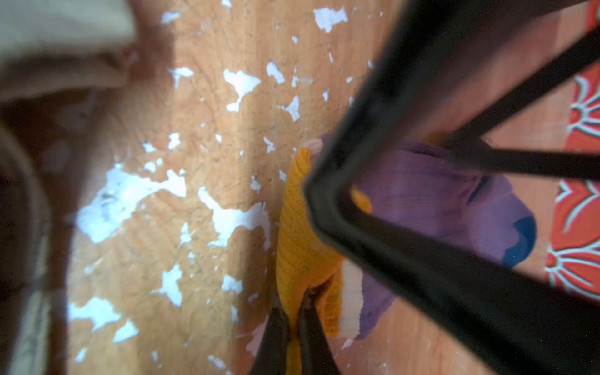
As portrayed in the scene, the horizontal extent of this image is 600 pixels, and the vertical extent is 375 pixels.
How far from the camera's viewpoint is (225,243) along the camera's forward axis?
0.085m

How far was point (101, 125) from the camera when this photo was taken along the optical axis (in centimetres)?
6.3

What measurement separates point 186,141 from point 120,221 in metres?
0.031

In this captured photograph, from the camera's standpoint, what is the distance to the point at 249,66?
0.082 m

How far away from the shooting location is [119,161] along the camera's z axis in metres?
0.066

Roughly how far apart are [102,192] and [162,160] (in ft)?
0.061

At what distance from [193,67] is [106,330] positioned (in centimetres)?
8.7

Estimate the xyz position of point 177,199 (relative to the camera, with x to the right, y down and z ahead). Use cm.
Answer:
(-4.1, 0.6, 7.5)

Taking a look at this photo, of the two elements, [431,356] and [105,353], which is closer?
[105,353]

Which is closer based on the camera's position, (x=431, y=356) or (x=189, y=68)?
(x=189, y=68)

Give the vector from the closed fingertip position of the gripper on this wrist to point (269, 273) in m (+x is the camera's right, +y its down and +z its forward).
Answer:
(-0.010, -0.011, 0.001)

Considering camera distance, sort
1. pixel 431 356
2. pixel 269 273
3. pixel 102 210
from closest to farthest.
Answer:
pixel 102 210 < pixel 269 273 < pixel 431 356

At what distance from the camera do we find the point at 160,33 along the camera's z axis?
6.7 cm

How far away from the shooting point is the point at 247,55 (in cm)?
8.1

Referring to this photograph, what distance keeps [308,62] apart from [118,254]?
0.100 metres

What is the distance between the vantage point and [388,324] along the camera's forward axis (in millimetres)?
147

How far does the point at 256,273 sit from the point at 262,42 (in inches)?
3.56

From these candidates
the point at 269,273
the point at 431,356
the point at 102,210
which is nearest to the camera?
the point at 102,210

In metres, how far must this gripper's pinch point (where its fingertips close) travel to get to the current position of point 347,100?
0.095

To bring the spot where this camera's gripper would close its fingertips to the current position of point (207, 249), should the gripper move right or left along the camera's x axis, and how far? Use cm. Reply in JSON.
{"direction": "left", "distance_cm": 3.2}

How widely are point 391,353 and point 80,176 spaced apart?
19.9 cm

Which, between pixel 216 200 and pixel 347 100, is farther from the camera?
pixel 347 100

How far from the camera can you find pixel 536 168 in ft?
0.273

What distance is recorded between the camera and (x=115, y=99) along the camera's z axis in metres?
0.064

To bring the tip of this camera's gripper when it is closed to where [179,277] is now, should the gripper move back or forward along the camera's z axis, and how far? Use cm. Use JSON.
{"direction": "back", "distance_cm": 1.7}

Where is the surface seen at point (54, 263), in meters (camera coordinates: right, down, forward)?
(-0.069, 0.022, 0.061)

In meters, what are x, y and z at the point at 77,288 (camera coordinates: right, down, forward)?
(-0.065, 0.031, 0.064)
